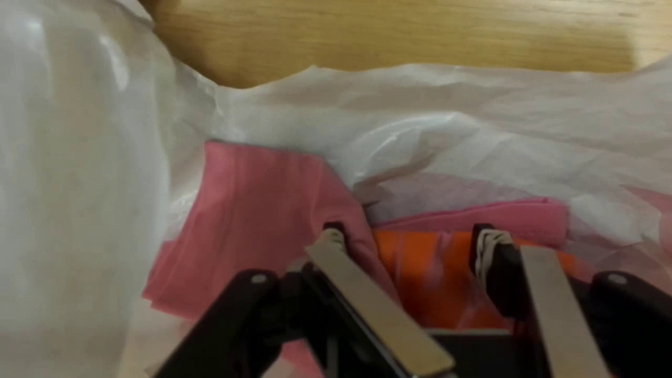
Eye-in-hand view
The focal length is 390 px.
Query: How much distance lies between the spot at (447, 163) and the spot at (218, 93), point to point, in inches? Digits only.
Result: 4.1
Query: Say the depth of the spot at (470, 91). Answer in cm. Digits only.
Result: 15.8
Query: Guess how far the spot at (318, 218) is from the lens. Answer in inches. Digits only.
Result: 6.4
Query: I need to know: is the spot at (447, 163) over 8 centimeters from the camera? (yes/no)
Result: yes
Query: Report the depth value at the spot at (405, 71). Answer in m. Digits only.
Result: 0.160
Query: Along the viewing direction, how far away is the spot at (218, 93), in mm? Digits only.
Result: 171
